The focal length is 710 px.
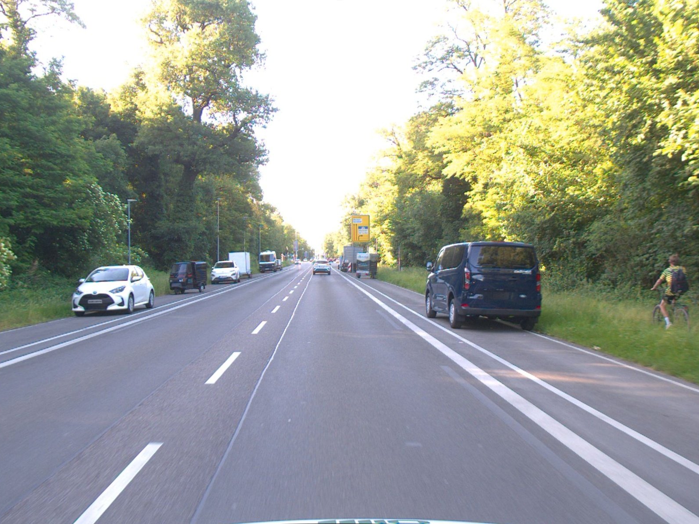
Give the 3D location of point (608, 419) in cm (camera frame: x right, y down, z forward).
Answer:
(261, 151, 717)

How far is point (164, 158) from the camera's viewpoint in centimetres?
6529

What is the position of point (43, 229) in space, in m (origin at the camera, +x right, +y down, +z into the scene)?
(-13.35, -1.35, 30.57)

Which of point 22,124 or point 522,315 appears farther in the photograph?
point 22,124

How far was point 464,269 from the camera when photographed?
53.2 ft

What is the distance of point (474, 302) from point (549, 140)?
15.4m

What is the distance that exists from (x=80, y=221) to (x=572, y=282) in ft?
70.6

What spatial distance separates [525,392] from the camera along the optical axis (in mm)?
8572

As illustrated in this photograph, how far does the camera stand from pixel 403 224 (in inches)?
2931

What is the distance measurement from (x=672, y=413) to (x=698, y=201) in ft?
46.1

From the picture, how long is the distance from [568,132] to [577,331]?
669 inches

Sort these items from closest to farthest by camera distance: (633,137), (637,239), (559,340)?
(559,340)
(633,137)
(637,239)

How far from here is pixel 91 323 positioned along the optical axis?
18826 mm

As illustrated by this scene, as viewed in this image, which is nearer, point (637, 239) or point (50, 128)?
point (637, 239)

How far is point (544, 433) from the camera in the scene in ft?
21.2

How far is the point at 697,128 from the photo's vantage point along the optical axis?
1644cm

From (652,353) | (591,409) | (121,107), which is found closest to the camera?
(591,409)

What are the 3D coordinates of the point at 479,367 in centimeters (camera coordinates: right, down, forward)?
(192, 150, 1050)

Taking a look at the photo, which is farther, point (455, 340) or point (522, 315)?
point (522, 315)

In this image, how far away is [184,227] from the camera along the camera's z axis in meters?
61.1

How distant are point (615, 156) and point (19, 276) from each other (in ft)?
80.6

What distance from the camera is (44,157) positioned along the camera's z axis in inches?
1243

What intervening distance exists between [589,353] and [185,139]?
52.6m
